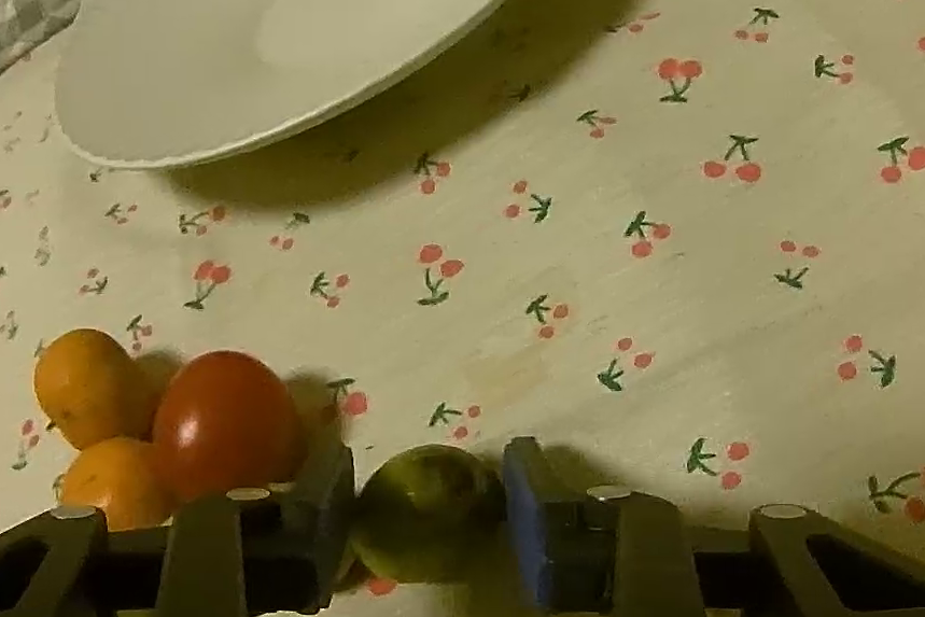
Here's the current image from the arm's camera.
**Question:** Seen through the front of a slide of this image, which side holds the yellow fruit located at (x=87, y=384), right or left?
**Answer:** left

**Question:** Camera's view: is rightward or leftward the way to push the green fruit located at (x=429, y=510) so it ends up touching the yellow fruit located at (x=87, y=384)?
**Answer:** leftward

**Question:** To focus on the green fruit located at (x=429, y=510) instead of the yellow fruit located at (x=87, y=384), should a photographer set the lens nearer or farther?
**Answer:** nearer

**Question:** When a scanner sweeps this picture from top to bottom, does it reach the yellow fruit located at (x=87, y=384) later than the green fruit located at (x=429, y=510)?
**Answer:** no

